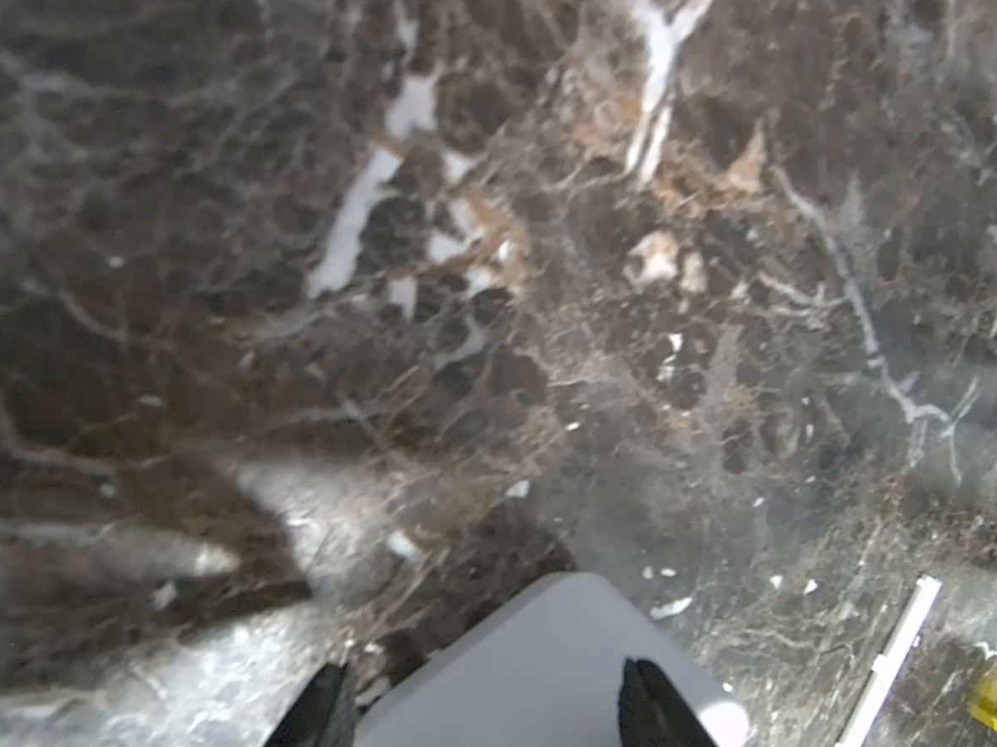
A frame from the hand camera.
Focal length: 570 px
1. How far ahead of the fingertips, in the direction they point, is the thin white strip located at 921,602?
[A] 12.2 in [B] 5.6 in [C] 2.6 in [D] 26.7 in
B
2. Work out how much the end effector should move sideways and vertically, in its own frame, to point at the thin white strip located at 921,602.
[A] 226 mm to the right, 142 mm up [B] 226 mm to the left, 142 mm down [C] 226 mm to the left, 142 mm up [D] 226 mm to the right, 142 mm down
D
